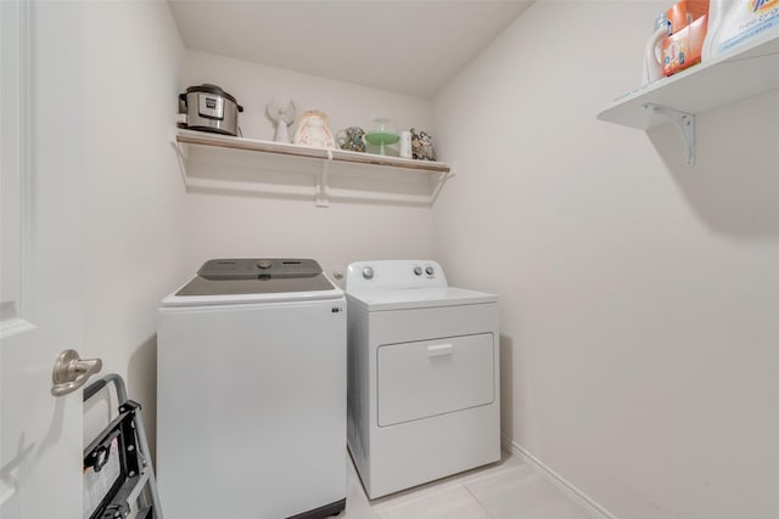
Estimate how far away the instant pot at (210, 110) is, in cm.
176.1
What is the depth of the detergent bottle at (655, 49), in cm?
96.6
